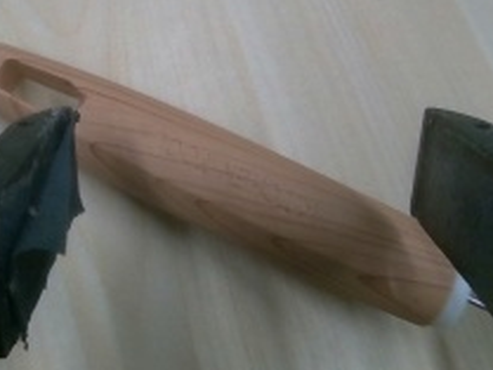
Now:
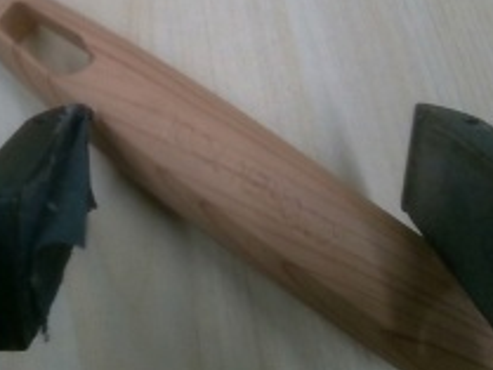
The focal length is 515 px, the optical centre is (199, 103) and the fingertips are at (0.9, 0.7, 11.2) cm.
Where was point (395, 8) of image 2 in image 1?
[331, 45]
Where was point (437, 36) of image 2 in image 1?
[368, 67]
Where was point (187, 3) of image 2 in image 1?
[157, 50]
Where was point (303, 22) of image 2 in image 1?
[256, 61]
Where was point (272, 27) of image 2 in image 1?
[231, 67]
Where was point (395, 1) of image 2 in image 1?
[330, 39]
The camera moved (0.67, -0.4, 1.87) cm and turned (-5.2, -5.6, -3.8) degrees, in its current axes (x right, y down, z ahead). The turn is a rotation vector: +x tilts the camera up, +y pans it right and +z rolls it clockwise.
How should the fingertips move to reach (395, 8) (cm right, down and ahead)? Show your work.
Same point in image 1: (331, 45)
Lens distortion: small
With the camera's turn undone = (331, 45) rotated by (5.2, 5.6, 3.8) degrees = (394, 6)
Shift in y = 6 - 8 = -2 px, too small to triangulate
Depth ≈ 13.1 cm
Right of the camera = (x - centre x) · depth / focal length = (395 - 199) · 13.1 / 515 = 5.0 cm
Down from the camera = (y - centre y) · depth / focal length = (8 - 103) · 13.1 / 515 = -2.4 cm
From the fingertips = (right, down, depth) - fingertips = (5.0, -2.4, 13.1) - (0.9, 0.7, 11.2) = (4.1, -3.1, 1.9) cm
Between the fingers? no
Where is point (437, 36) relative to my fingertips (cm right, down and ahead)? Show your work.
Same point in image 1: (368, 67)
Lens distortion: small
With the camera's turn undone = (368, 67) rotated by (5.2, 5.6, 3.8) degrees = (432, 31)
Shift in x = 432 - 437 = -5 px, too small to triangulate
Depth ≈ 13.0 cm
Right of the camera = (x - centre x) · depth / focal length = (437 - 199) · 13.0 / 515 = 6.0 cm
Down from the camera = (y - centre y) · depth / focal length = (36 - 103) · 13.0 / 515 = -1.7 cm
From the fingertips = (right, down, depth) - fingertips = (6.0, -1.7, 13.0) - (0.9, 0.7, 11.2) = (5.1, -2.4, 1.8) cm
Between the fingers? no
